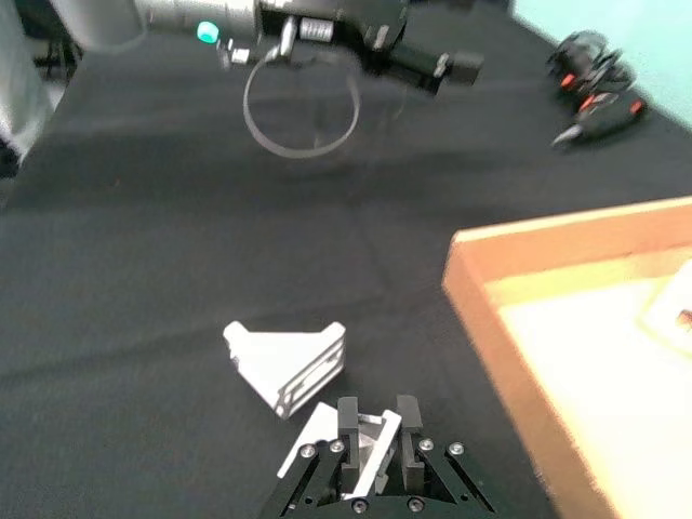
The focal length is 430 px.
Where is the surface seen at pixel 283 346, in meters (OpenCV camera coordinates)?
(-0.027, 0.038, 0.188)

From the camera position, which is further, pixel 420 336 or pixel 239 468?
pixel 420 336

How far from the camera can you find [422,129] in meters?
0.390

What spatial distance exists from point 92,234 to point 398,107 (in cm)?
29.1

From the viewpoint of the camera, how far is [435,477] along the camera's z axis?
12.7 cm

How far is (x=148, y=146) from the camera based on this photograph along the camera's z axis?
362 millimetres

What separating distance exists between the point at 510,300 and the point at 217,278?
0.178 m

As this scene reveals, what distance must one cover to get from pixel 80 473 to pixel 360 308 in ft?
0.505

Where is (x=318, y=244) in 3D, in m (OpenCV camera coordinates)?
(-0.018, -0.010, 0.284)

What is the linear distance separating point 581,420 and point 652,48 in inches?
30.40

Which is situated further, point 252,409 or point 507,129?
point 507,129

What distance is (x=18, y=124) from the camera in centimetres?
81.7

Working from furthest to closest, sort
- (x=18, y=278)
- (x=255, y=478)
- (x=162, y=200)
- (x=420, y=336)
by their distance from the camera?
(x=162, y=200)
(x=18, y=278)
(x=420, y=336)
(x=255, y=478)

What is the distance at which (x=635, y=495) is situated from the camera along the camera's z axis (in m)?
0.181

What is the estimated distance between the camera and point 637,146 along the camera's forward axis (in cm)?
37.7

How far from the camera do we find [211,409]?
0.204m

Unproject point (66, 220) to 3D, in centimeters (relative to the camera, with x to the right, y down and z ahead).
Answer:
(-19.5, -2.8, 29.6)

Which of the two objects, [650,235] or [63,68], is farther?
[63,68]

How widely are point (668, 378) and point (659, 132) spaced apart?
0.282 meters

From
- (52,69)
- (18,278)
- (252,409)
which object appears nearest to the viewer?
(252,409)

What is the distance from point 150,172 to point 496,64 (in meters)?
0.402

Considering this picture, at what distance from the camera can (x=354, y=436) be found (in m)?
0.139

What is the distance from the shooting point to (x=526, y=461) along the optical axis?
189mm
